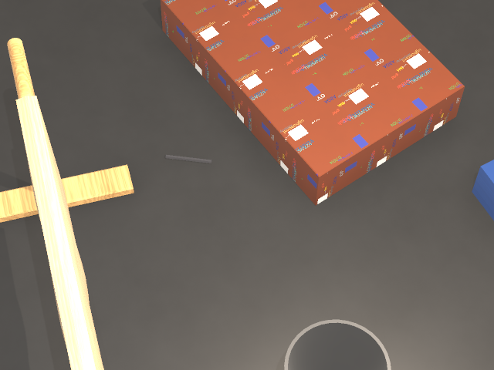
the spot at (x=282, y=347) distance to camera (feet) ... 3.6
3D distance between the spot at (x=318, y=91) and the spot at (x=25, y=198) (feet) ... 1.0
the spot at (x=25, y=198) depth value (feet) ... 3.9
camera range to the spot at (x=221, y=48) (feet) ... 4.0
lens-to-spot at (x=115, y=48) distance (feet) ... 4.2
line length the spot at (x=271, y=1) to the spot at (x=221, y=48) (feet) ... 0.3
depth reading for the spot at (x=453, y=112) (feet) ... 4.1
